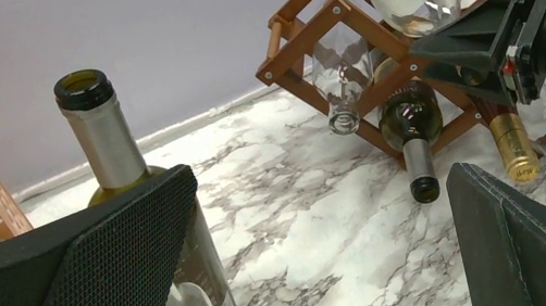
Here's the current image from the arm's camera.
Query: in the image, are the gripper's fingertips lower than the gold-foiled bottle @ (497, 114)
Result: Yes.
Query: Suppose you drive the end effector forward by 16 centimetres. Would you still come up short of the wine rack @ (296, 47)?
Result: Yes.
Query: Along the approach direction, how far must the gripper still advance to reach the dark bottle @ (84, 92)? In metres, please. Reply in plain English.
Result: Along the tool axis, the dark bottle @ (84, 92) sits beyond the tool tip by 0.087 metres.
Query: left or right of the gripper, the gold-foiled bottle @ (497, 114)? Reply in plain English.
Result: To bring the tool in line with the gold-foiled bottle @ (497, 114), nudge it right.
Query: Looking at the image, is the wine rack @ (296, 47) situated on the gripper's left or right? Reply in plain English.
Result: With respect to the fingers, the wine rack @ (296, 47) is located on the left.
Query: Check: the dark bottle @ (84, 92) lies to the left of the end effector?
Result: Yes.
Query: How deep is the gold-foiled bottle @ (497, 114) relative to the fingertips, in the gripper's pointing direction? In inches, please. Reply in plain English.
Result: The forward offset of the gold-foiled bottle @ (497, 114) from the gripper's fingertips along the gripper's axis is 8.0 inches.
